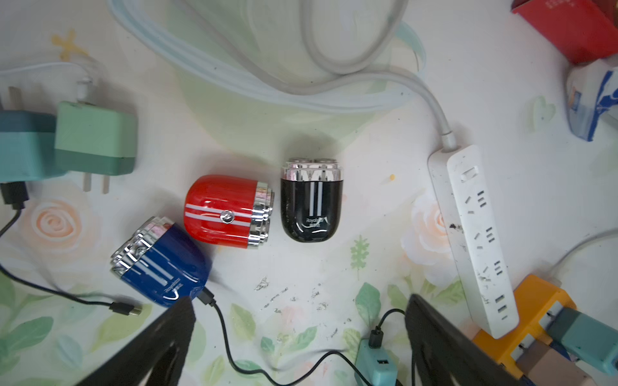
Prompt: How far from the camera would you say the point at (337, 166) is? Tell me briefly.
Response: Looking through the camera, the point at (337, 166) is about 18.8 centimeters away.

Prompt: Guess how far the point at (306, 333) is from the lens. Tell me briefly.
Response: The point at (306, 333) sits 24.0 centimeters from the camera.

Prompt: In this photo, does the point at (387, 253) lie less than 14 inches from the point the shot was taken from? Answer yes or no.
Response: Yes

